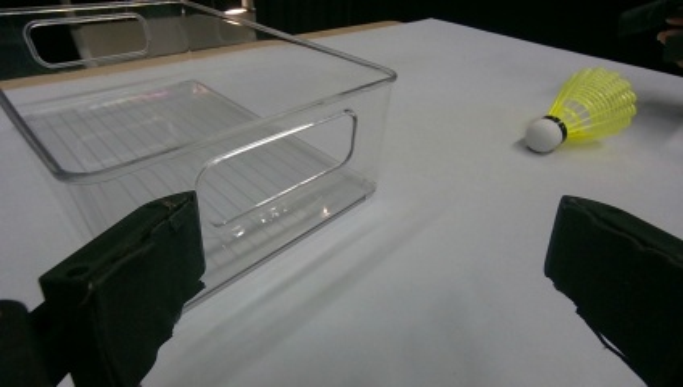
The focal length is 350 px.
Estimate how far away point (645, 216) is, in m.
0.234
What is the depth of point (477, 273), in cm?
18.6
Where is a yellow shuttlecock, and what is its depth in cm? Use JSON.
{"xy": [591, 112], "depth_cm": 28.0}
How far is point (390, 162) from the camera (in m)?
0.265
